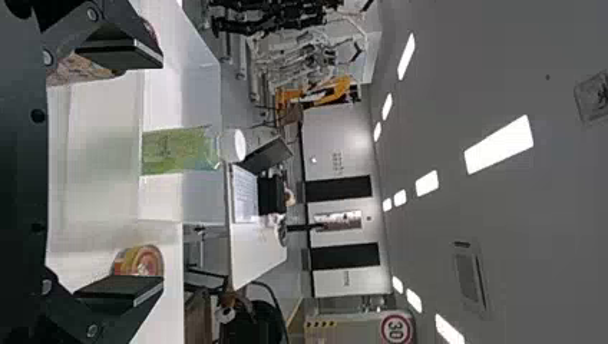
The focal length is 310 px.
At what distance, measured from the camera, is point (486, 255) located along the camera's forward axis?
3240mm

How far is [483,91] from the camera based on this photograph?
10.031ft

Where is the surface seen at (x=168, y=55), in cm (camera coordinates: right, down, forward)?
(-26.8, -22.2, 59.3)

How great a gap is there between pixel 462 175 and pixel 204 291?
3204mm

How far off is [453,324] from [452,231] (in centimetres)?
131.7

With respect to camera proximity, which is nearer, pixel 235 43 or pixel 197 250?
pixel 197 250

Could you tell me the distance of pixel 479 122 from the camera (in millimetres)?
3180

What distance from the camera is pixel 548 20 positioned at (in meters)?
2.164

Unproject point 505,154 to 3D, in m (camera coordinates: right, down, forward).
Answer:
(1.784, -0.151, 2.796)

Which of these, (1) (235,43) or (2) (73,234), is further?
(1) (235,43)

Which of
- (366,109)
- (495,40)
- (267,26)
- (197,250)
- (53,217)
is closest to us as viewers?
(53,217)

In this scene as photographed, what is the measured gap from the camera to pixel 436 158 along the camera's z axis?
14.311 ft

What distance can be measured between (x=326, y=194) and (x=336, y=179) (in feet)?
1.306

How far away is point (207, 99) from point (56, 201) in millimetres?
356

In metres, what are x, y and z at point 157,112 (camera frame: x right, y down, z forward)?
(-0.272, -0.105, 0.557)

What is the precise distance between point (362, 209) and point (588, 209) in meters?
5.220

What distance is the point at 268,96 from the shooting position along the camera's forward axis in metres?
5.593

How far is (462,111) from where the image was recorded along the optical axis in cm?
352.6

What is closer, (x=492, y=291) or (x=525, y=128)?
(x=525, y=128)

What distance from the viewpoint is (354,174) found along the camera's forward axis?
7064 mm

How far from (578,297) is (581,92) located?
4.462 ft

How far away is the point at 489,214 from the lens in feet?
10.229

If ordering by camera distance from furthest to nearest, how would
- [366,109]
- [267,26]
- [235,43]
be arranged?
[366,109] > [235,43] > [267,26]
